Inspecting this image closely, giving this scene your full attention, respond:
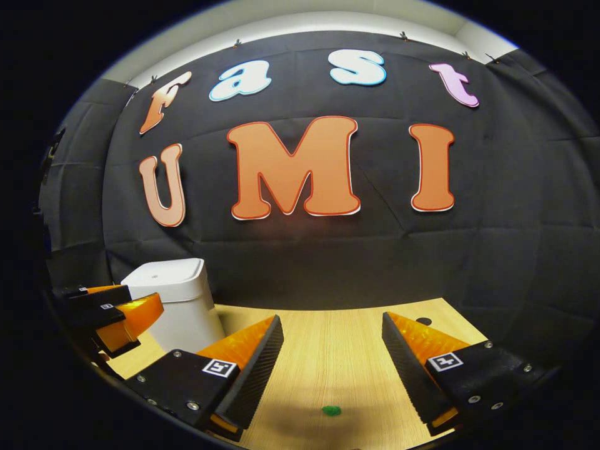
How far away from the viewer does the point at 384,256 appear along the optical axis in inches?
22.12

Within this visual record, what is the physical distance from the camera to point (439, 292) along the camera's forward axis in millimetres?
567

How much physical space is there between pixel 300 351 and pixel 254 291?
285mm

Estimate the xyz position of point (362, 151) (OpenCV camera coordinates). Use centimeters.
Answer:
(16.9, -23.4, 50.5)

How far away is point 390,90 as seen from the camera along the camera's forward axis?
0.449m

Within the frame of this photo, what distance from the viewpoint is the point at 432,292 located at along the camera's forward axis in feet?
1.872

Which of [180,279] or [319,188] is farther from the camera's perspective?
[319,188]

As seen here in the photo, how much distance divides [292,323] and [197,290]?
0.335 m

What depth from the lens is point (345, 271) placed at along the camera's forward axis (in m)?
0.586

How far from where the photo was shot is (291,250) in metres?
0.589

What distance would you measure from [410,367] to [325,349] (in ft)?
1.516

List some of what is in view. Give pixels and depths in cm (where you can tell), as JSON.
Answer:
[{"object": "small green crumpled paper", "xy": [331, 410]}, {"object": "bin", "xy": [176, 303], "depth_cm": 34.6}]

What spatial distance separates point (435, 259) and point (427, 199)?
0.762 ft

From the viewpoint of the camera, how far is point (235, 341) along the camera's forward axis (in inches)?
4.07

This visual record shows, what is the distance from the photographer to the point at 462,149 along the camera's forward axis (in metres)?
0.455

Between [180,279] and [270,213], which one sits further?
[270,213]

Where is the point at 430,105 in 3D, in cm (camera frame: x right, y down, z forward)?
(40.5, -45.1, 44.0)
